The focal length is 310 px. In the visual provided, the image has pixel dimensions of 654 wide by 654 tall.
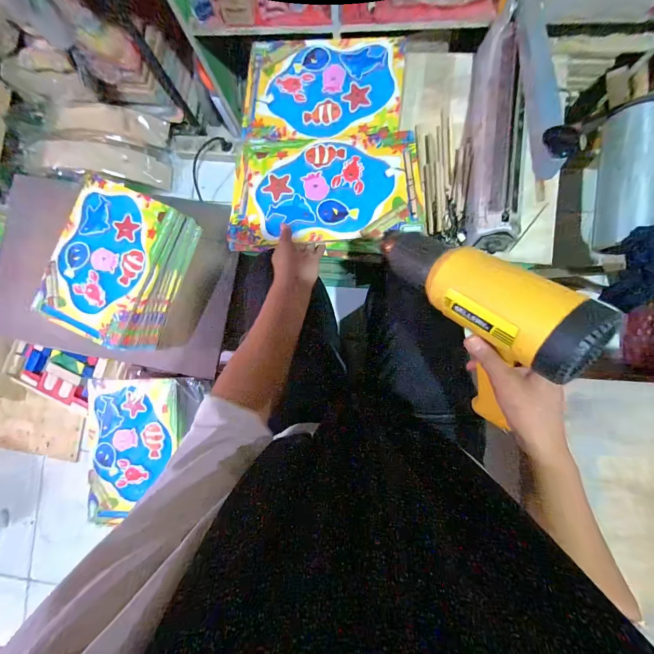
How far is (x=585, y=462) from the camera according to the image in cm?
53.6

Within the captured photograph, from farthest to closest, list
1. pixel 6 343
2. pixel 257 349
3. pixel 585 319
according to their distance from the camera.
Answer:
pixel 6 343 → pixel 257 349 → pixel 585 319

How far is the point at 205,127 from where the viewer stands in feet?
3.256

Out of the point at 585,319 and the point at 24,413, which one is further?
the point at 24,413

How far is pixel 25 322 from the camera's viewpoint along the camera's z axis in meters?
0.936

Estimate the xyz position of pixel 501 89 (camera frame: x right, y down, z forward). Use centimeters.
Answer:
(29.4, -40.0, 52.6)

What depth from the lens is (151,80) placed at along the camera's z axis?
84.9 centimetres

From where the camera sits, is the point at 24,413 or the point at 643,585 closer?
the point at 643,585

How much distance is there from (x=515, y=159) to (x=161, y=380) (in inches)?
31.70

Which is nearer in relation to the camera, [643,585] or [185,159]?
[643,585]

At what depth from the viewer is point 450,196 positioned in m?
0.583

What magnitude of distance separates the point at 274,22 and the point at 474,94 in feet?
1.342

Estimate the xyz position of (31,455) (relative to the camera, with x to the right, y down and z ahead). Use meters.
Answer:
(-0.944, 0.413, 0.999)

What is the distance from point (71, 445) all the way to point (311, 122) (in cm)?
114.6

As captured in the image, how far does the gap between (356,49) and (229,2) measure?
24.7 centimetres

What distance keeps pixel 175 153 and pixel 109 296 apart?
2.000 feet

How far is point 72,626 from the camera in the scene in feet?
0.458

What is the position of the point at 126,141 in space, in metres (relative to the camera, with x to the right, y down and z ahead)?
(-0.564, -0.523, 0.880)

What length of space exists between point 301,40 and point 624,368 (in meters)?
1.106

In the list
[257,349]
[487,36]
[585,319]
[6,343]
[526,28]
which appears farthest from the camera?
[6,343]

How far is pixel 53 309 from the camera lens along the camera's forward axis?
0.642 meters

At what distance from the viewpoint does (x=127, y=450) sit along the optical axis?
70.0cm

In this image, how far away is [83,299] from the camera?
0.635 meters
